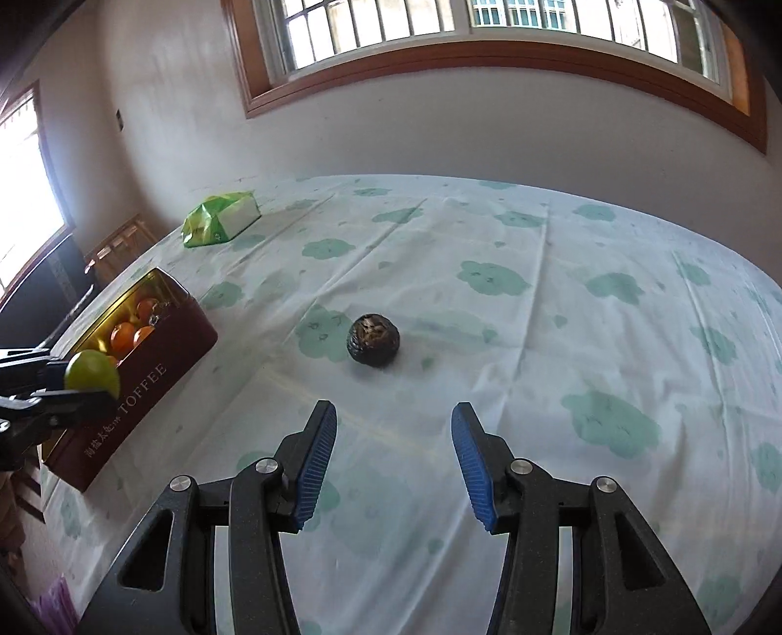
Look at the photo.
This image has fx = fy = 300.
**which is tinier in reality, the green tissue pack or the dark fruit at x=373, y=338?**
the dark fruit

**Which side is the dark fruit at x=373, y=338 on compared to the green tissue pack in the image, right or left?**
right

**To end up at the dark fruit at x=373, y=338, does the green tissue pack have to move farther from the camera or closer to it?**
closer

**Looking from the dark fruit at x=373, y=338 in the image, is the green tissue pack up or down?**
up

